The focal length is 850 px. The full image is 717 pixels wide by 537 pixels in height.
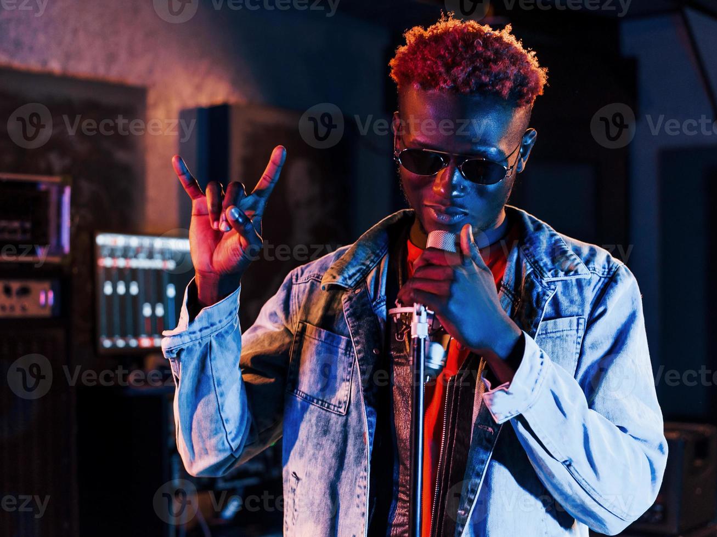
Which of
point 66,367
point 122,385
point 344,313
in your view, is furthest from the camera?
point 122,385

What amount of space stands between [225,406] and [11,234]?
2.07m

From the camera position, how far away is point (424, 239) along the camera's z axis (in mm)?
1680

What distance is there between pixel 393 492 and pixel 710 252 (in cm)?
426

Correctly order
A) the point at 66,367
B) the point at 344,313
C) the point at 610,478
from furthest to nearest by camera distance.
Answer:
1. the point at 66,367
2. the point at 344,313
3. the point at 610,478

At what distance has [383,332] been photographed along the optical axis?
5.38 ft

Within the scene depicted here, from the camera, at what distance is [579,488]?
1363mm

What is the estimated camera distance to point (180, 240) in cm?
444

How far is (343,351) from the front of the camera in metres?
1.63

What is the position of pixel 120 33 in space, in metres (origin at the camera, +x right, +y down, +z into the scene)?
(-1.22, -1.21, 4.38)

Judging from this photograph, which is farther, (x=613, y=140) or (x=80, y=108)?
(x=613, y=140)

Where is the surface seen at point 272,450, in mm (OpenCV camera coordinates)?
(-429, 914, 4262)

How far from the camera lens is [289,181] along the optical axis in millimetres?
5004

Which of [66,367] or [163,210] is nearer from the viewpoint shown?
[66,367]

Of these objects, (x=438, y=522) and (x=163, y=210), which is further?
(x=163, y=210)

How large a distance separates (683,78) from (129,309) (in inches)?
141

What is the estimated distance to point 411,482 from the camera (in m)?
1.21

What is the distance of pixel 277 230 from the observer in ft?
16.2

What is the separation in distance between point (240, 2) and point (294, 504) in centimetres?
387

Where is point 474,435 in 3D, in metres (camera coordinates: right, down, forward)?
(0.20, 0.29, 1.46)

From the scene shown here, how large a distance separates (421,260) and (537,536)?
538mm

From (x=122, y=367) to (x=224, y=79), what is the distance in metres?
1.74

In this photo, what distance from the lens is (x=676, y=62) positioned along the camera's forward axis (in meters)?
5.28
